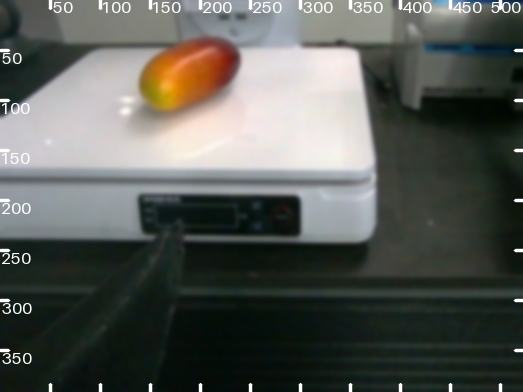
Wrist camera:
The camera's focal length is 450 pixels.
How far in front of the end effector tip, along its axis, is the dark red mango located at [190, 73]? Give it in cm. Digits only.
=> 30.6
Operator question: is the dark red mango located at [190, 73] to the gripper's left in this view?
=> Yes.
